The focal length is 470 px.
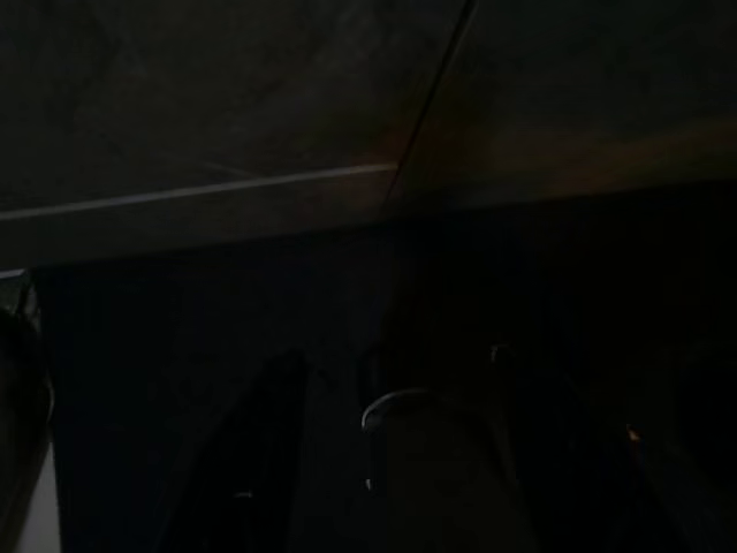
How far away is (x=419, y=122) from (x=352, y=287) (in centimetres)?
38.3

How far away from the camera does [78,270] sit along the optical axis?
1.978ft

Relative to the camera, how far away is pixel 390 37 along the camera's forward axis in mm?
167

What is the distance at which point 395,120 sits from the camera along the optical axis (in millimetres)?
249

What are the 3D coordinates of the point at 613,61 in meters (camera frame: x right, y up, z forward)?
(0.113, 0.099, 0.212)

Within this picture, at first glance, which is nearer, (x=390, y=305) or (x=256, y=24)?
(x=256, y=24)

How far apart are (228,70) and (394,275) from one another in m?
0.469

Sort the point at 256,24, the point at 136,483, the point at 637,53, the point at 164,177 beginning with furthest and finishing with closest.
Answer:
the point at 136,483 > the point at 164,177 > the point at 637,53 > the point at 256,24

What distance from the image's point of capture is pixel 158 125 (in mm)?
210

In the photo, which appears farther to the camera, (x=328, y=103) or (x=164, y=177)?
(x=164, y=177)

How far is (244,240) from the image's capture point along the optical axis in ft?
2.013

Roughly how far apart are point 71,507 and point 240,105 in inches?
24.71

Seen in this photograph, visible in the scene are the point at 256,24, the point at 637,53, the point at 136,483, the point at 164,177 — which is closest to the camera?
the point at 256,24

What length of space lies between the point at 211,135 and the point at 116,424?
0.518 m

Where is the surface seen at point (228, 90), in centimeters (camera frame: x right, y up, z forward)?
(-5.7, 7.5, 18.7)

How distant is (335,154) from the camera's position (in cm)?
30.2

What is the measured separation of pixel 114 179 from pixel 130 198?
53 millimetres

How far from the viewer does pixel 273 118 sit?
0.730ft

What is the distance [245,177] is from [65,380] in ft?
1.518

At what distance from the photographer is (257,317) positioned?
615 mm

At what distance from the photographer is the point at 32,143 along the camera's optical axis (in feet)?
0.692

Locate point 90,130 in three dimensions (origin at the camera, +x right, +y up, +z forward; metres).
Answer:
(-0.124, 0.065, 0.205)

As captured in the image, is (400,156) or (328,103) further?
(400,156)
